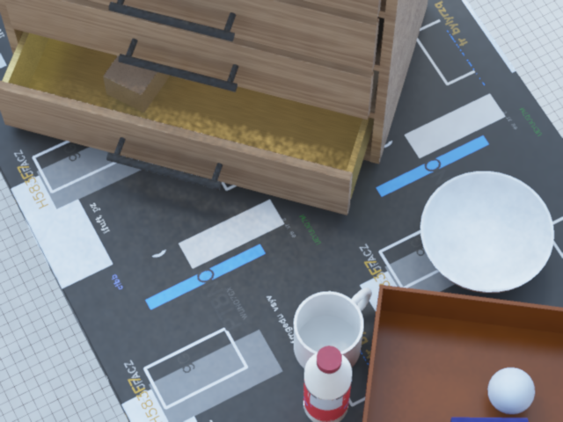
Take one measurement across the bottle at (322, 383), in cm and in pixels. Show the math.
True size ≈ 5.4 cm
Opposite edges: (305, 383), (350, 384)
Size in the image = √((350 - 305)² + (384 - 383)²) = 45 px
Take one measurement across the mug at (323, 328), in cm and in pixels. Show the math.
True size ≈ 8.7 cm
Opposite edges: (293, 329), (362, 327)
Size in the image = √((362 - 293)² + (329 - 327)²) = 69 px
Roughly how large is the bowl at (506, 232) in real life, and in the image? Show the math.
True size ≈ 16.8 cm
Opposite edges: (421, 232), (553, 232)
Size in the image = 553 - 421 = 132 px
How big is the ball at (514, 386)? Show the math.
True size ≈ 5.6 cm
Opposite edges: (495, 407), (527, 374)
Size in the image = √((527 - 495)² + (407 - 374)²) = 46 px
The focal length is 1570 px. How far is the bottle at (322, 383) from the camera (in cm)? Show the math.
Distance from the camera = focal length · true size / size in the image = 1570 · 5.4 / 45 = 188.4 cm
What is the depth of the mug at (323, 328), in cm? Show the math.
Distance from the camera = focal length · true size / size in the image = 1570 · 8.7 / 69 = 198.0 cm
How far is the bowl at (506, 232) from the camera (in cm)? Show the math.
Distance from the camera = focal length · true size / size in the image = 1570 · 16.8 / 132 = 199.8 cm
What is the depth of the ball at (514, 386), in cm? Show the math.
Distance from the camera = focal length · true size / size in the image = 1570 · 5.6 / 46 = 191.1 cm
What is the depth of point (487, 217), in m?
2.064
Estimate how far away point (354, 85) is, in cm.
191.6
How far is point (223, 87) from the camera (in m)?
1.942
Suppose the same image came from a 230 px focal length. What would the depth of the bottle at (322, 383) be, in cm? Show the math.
Distance from the camera = focal length · true size / size in the image = 230 · 5.4 / 45 = 27.6 cm
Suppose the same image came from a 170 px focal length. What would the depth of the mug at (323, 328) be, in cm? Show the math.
Distance from the camera = focal length · true size / size in the image = 170 · 8.7 / 69 = 21.4 cm
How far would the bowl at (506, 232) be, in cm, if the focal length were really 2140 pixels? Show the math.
Distance from the camera = focal length · true size / size in the image = 2140 · 16.8 / 132 = 272.4 cm
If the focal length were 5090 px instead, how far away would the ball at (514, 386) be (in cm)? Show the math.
Distance from the camera = focal length · true size / size in the image = 5090 · 5.6 / 46 = 619.7 cm
